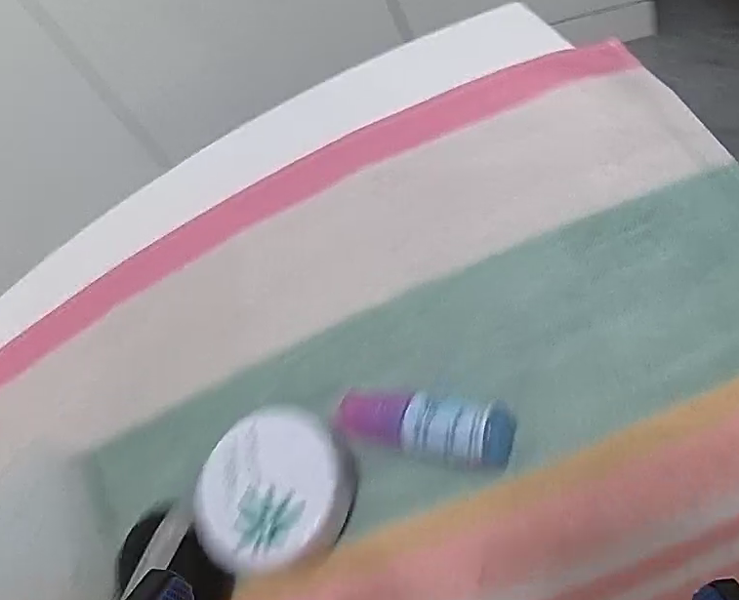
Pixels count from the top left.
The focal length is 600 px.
Does the camera see the spot at [612, 76] at a greater distance than the tin located at [279, 501]?
yes

Camera-to-spot at [520, 593] range? Report lengths in inches.
6.3

the depth at the puff located at [162, 555]? Report lengths in inches.
7.7

For the tube located at [435, 423] and the spot at [330, 267], whose distance to the camera is larger?
spot at [330, 267]

